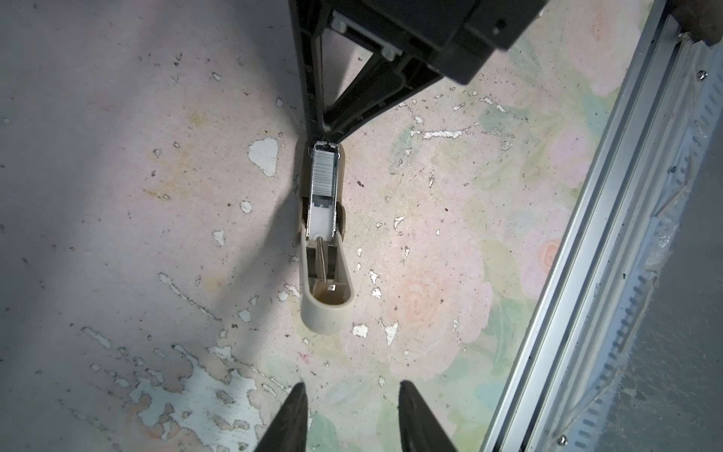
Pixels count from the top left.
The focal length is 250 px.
1. Can you tell how far the surface at (x=362, y=258) is from the camera, in centimetres? Number only.
17.8
2. Depth to the white plastic pusher block at (x=321, y=219), please. I need it in centimetres. Number only.
15.5
3. I want to know how far the white plastic pusher block at (x=321, y=219) is from the surface at (x=329, y=194). I need it in centimetres. Number only.
1.5
4. Taking depth into account, what's the distance between the surface at (x=588, y=54) and the surface at (x=574, y=295), in centimetres? Number only.
19.5
5. So is the surface at (x=423, y=436) further from the camera than 9.4cm, would you say? Return a boolean.
False
6. Straight-line distance, the surface at (x=598, y=72) to the surface at (x=503, y=89), in centimetres? Number only.
10.2
7. Kindly provide the distance between the surface at (x=362, y=258) and the surface at (x=423, y=436). I need it in centimetres. Number only.
11.8
8. What's the range from the camera to the surface at (x=588, y=54), in centimetres? Number only.
21.5
